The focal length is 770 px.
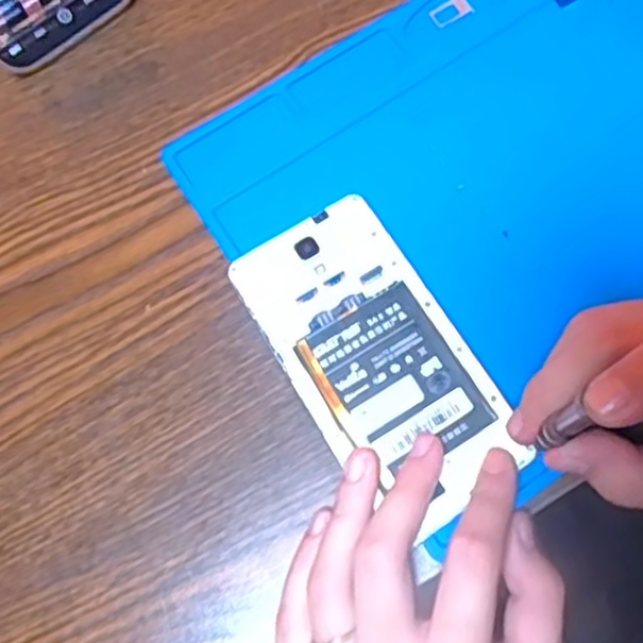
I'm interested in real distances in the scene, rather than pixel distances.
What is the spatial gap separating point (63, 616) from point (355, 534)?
0.404 feet

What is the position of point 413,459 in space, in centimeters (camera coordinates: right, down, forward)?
(3.7, 5.3, 30.1)

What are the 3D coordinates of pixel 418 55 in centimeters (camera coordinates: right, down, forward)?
(4.9, -13.4, 37.8)

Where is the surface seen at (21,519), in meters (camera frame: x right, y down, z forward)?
(-0.121, 0.080, 0.339)

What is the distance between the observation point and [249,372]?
0.342 m

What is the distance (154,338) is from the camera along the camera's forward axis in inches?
13.91

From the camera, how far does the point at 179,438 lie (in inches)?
13.34

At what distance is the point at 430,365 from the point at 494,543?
81 mm

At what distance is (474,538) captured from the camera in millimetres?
269

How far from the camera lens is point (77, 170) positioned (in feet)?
1.266

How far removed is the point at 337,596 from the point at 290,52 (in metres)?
0.260

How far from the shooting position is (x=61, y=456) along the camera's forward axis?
13.51 inches

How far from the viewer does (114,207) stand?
37.7 cm

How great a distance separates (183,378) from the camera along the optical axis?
346mm

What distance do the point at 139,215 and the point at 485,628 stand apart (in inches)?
9.31

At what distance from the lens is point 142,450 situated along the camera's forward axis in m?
0.340

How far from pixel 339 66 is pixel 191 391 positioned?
0.173 meters

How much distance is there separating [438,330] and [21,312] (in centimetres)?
18.9
